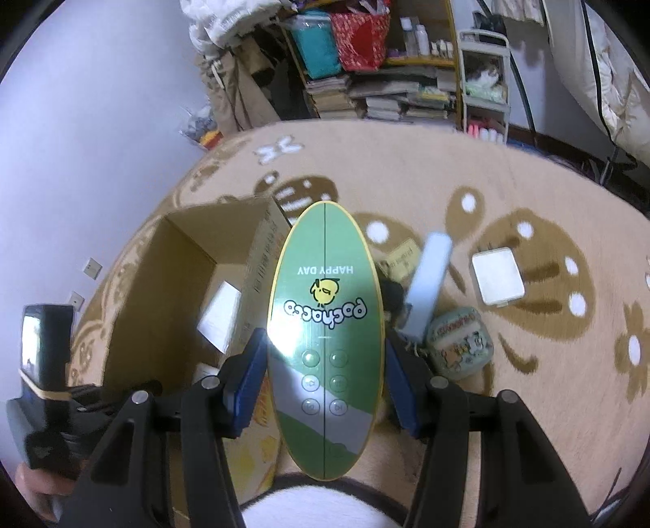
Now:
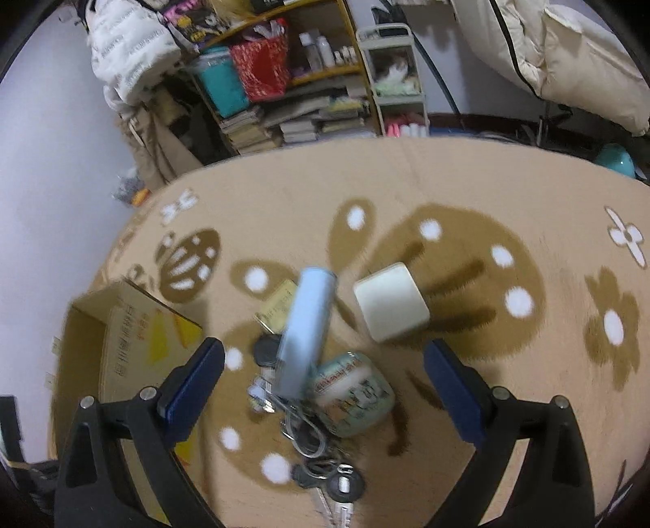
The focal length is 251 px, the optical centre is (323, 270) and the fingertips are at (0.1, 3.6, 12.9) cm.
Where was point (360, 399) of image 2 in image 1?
[471, 346]
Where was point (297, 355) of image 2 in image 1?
[423, 302]
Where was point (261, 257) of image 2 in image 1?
[382, 213]
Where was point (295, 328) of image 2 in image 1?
[422, 280]
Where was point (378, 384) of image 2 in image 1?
[485, 337]
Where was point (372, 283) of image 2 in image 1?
[486, 257]
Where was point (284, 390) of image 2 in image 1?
[408, 330]
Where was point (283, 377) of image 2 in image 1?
[409, 319]
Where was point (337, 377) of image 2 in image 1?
[456, 325]
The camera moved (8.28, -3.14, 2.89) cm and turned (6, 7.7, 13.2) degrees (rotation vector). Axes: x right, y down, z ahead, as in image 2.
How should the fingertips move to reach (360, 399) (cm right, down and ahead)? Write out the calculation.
Same point in image 1: (471, 346)
Lens distortion: too large to triangulate
Estimated depth: about 14.7 cm
Right of the camera: about 2.4 cm
Down from the camera: about 8.4 cm
Offset = (right, down, depth) - fingertips = (2.4, 8.4, 14.7) - (0.1, 3.6, 12.9) = (2.3, 4.8, 1.8) cm
Between the fingers? no
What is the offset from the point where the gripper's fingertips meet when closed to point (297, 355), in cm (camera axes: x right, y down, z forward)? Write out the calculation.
Same point in image 1: (423, 302)
Lens distortion: too large to triangulate
Estimated depth: about 17.6 cm
Right of the camera: about -1.9 cm
Down from the camera: about 6.2 cm
Offset = (right, down, depth) - fingertips = (-1.9, 6.2, 17.6) - (0.1, 3.6, 12.9) = (-2.0, 2.6, 4.7) cm
Between the fingers? no
